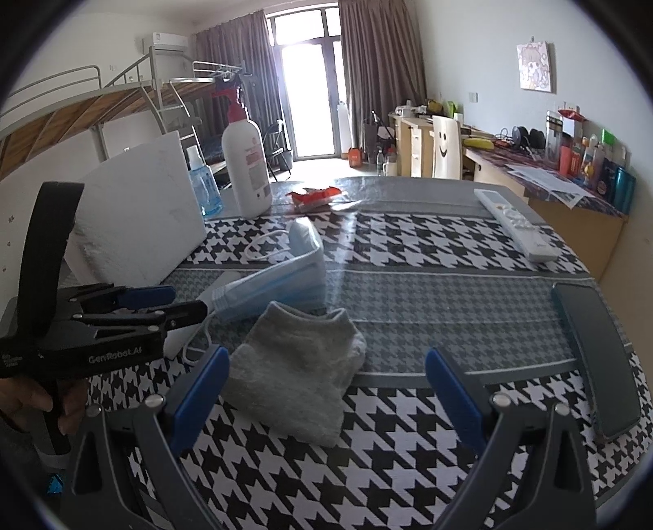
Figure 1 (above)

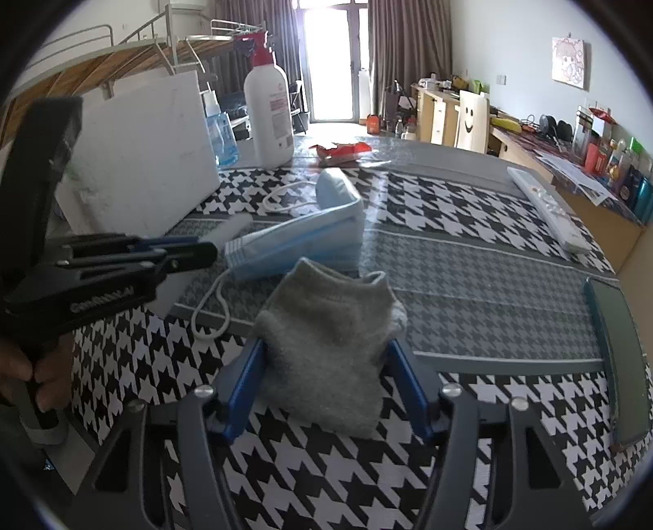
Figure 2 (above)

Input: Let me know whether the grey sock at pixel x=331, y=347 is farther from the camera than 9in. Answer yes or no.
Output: No.
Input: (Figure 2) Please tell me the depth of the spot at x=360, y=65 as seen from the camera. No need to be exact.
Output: 102in.
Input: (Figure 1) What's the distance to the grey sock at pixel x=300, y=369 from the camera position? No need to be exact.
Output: 6in.
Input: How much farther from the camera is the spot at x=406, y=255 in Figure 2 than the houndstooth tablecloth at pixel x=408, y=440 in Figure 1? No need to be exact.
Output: 3in.
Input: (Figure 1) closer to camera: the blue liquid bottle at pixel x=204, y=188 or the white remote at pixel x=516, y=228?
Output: The white remote.
